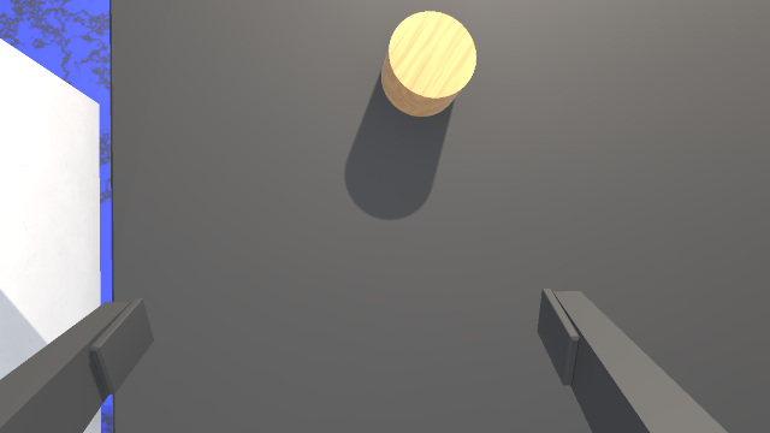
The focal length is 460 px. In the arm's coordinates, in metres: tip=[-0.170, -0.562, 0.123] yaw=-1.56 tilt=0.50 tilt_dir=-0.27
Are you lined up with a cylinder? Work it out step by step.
Cylinder: pixel (427, 63)
Where the gripper would land: (331, 273)
Error right in the picture ≈ 0.055 m
Error up in the picture ≈ 0.115 m
Picture right, in the arm's axes = (cos(yaw), sin(yaw)) = (cos(-1.56), sin(-1.56)) = (0.011, -1.000)
Picture up, in the arm's axes = (-sin(yaw), cos(yaw)) = (1.000, 0.011)
Move = error right × picture right + error up × picture up = 0.055 × (0.011, -1.000) + 0.115 × (1.000, 0.011) = (0.116, -0.054) m
Goal = tip + move = (-0.170, -0.562) + (0.116, -0.054) = (-0.054, -0.616) m
Length of the move = √(0.116² + (-0.054)²) = 0.128 m
Lined up (within 0.02 m)? 0.128 ≥ 0.02, so no
